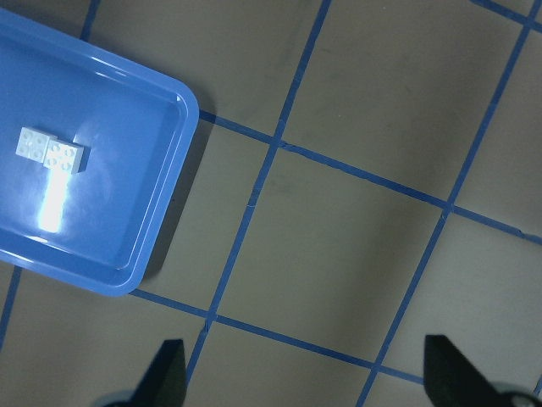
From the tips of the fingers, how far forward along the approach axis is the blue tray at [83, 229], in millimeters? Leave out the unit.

322

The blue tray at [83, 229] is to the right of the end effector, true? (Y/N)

N

